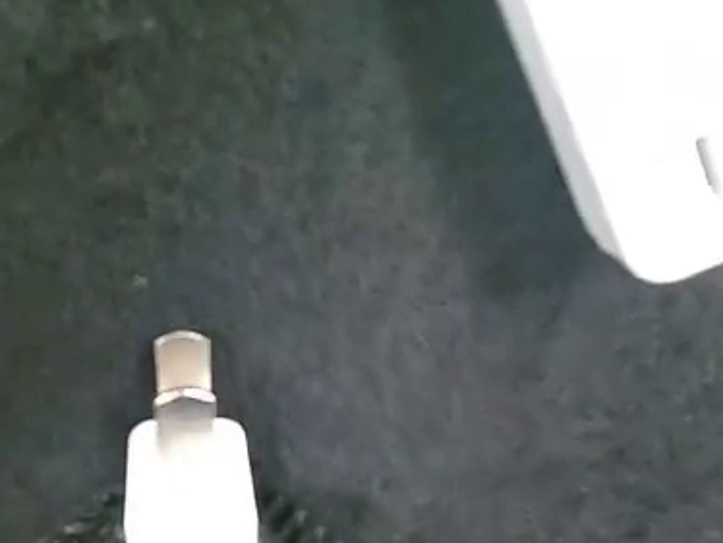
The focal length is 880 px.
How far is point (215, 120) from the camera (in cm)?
9.7
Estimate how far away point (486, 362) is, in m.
0.110
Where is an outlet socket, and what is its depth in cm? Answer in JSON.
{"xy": [689, 95], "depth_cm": 7.7}
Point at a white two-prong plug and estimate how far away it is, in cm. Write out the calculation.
Pixel: (190, 489)
Edge pixels: (124, 521), (258, 521)
Size in pixels = 258 − 124 = 134 px
Real size ≈ 1.7 cm
Distance = focal length × real size ÷ size in pixels = 880 × 1.7 ÷ 134 = 11.2 cm
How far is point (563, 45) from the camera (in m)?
0.076
